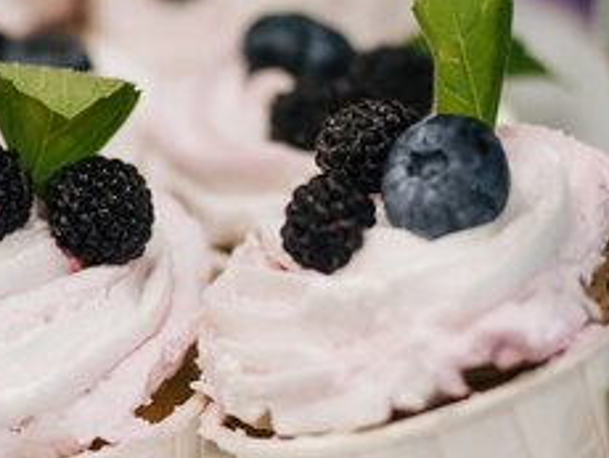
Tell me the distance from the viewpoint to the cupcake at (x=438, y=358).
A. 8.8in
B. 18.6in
B.
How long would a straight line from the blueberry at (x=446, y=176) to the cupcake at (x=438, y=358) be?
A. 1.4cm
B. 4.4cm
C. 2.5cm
C.
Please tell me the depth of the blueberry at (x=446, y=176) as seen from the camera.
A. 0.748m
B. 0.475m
B.
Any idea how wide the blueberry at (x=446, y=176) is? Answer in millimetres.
18mm
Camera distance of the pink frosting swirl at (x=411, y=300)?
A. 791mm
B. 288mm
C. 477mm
C.
